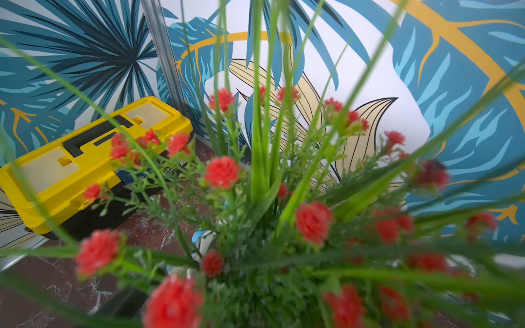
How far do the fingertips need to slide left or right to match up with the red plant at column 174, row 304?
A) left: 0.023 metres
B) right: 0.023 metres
A) left: 0.023 metres
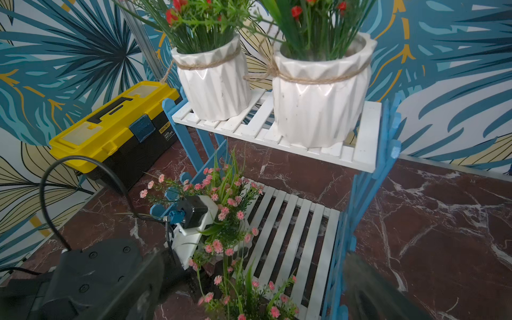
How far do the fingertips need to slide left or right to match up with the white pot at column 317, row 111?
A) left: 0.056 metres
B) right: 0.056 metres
B) right: 0.056 metres
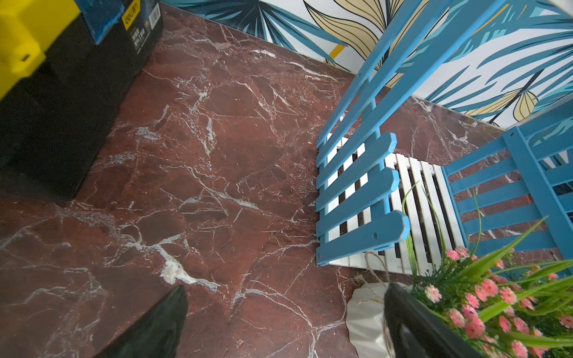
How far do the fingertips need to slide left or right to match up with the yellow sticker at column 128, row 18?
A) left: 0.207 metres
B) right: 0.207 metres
A) left: 0.207 metres
